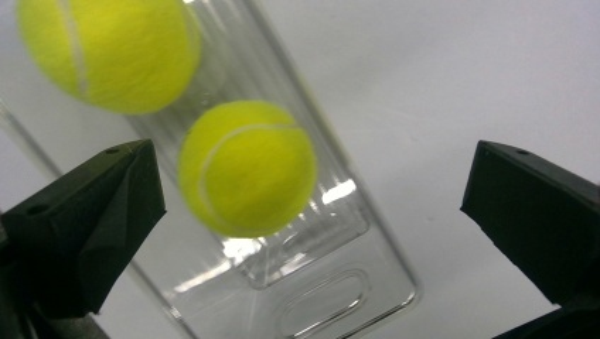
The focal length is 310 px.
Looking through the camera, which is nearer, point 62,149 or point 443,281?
point 62,149

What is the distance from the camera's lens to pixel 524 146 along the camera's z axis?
194mm

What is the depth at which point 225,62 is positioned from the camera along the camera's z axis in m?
0.174

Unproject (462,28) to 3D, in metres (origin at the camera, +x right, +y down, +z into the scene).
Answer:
(0.095, -0.081, 0.176)

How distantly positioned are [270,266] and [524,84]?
19.6cm

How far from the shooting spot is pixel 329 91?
0.181 meters

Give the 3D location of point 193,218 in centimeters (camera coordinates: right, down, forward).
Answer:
(-6.7, 3.2, 19.5)

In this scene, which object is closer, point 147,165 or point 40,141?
point 147,165

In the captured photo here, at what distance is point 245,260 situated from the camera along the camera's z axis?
0.203 meters

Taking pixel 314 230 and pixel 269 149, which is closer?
pixel 269 149

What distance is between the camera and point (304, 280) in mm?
209

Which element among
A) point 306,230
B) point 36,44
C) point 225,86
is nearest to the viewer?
point 36,44

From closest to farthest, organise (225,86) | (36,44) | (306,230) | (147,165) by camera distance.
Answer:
(147,165), (36,44), (225,86), (306,230)

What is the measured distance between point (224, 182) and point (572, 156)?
21.9 centimetres

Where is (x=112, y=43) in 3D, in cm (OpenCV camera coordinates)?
(-6.9, -4.7, 11.3)

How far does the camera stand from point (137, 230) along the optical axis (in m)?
0.078

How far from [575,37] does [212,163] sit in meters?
0.219

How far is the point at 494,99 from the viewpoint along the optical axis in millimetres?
186

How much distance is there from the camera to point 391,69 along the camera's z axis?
0.589 ft

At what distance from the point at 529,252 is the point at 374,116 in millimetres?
125

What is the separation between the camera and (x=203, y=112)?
181 millimetres

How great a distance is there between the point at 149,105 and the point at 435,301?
0.220m
